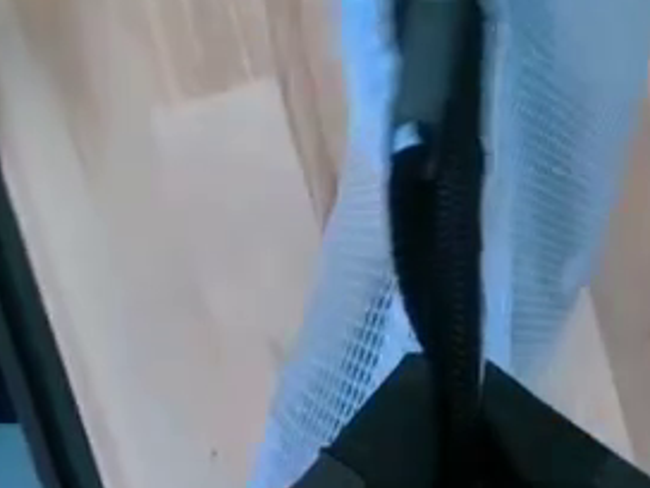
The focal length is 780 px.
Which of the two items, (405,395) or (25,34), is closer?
(405,395)

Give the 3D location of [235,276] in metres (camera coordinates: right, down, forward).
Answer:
(-0.030, 0.011, 0.266)

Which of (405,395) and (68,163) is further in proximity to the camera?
(68,163)

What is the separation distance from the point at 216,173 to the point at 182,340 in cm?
5.7

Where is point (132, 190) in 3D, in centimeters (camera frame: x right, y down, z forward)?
(-6.4, -1.8, 26.4)

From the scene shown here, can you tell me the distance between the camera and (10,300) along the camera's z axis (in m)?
0.260

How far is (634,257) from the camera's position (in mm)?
277

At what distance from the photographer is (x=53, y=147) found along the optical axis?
26.2cm

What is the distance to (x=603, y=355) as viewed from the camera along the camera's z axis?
0.276m

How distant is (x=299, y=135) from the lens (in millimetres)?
268

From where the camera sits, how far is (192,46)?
26.6 centimetres

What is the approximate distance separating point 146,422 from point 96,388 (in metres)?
0.020

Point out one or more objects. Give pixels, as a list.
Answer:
- dark zipper strip (436, 285)

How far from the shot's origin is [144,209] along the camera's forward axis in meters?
0.264

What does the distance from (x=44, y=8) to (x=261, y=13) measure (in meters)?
0.071

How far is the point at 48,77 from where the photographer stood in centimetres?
26.2

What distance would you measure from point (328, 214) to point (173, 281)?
0.057m
